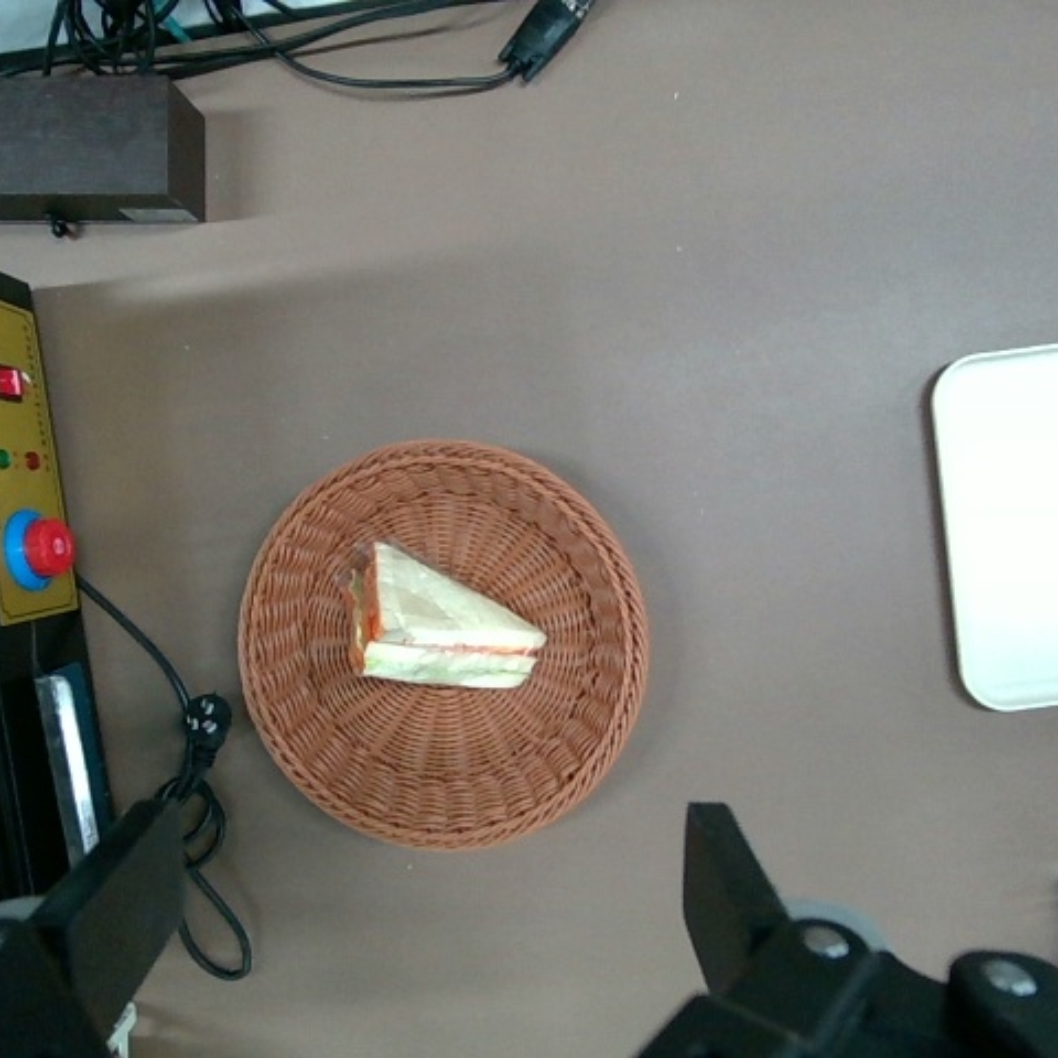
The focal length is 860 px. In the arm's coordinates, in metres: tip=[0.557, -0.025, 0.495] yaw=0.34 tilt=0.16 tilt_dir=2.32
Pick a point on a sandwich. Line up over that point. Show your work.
Sandwich: pixel (439, 624)
Going straight down, the gripper lands at: (526, 600)
Offset right in the image: about -0.054 m
Offset up in the image: about -0.009 m
Image right, in the arm's axes = (cos(yaw), sin(yaw)) = (cos(0.34), sin(0.34)) = (0.943, 0.333)
Image up, in the arm's axes = (-sin(yaw), cos(yaw)) = (-0.333, 0.943)
Move = offset right * image right + offset up * image up = -0.054 * (0.943, 0.333) + (-0.009) * (-0.333, 0.943) = (-0.048, -0.026) m
Target = tip + move = (0.557, -0.025) + (-0.048, -0.026) = (0.509, -0.051) m
Length of the move = sqrt((-0.048)^2 + (-0.026)^2) = 0.055 m
Already lined up (within 0.02 m)? 0.055 >= 0.02, so no
